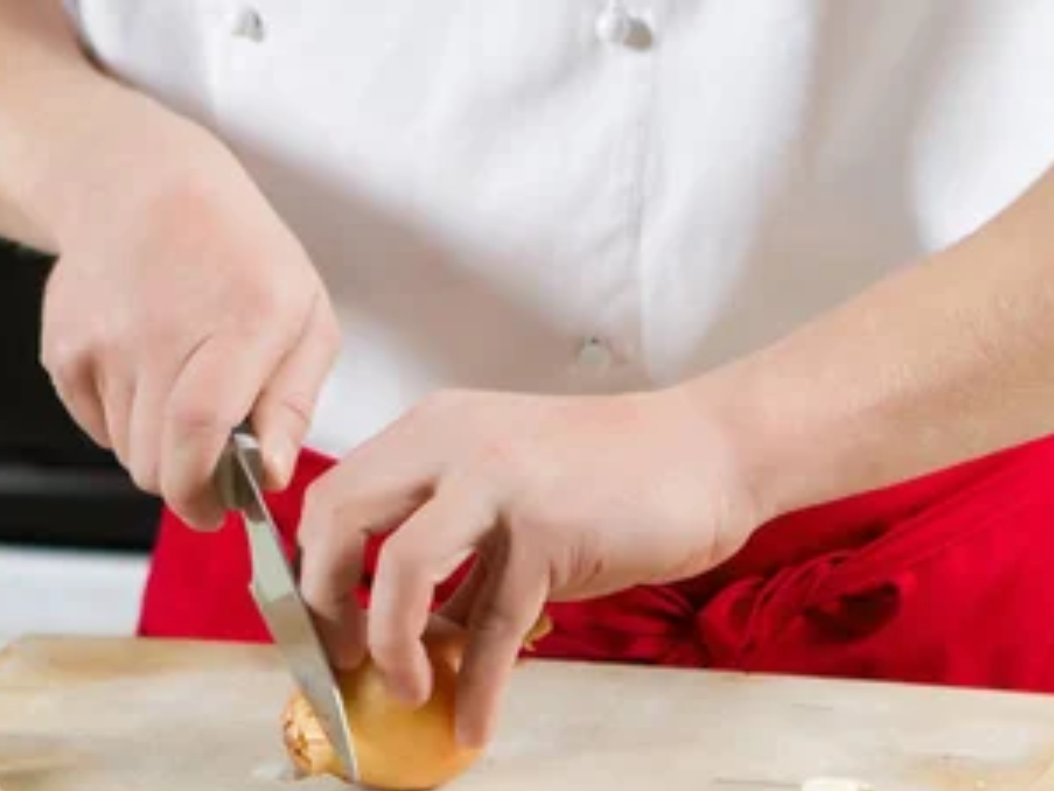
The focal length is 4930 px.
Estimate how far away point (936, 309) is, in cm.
177.8
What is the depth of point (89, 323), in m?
1.855
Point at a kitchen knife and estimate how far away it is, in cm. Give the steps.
Location: (281, 593)
Edges: (229, 435), (355, 782)
Apparent size = √((355 − 229)² + (782 − 435)²) = 369 px
Real size ≈ 13.2 cm
Distance from the camera = focal length × real size / apparent size = 4930 × 13.2 / 369 = 176.4 cm
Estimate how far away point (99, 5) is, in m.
2.075
